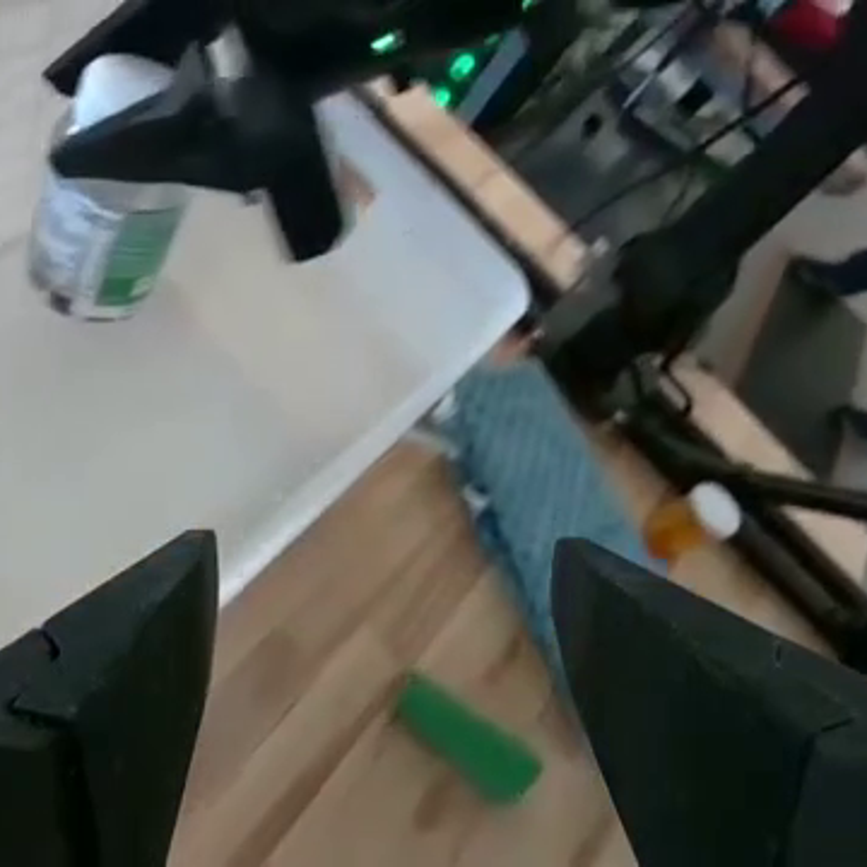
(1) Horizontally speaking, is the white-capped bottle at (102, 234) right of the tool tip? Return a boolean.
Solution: False
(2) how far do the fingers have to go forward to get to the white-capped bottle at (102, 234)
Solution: Around 263 mm.
